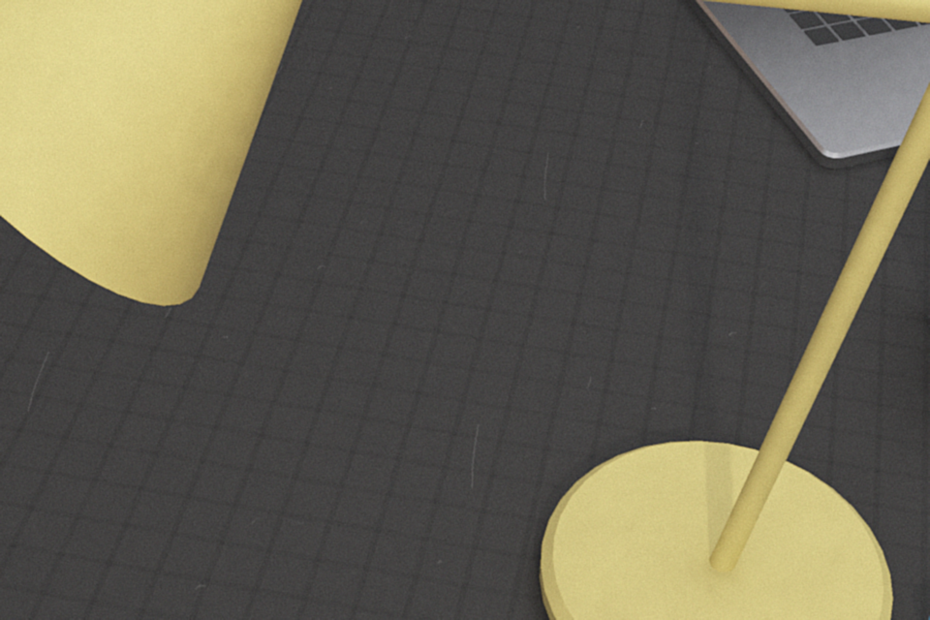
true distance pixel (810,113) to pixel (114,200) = 26.0 in.
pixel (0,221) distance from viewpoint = 39.2 in.
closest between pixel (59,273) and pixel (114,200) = Pixel (114,200).
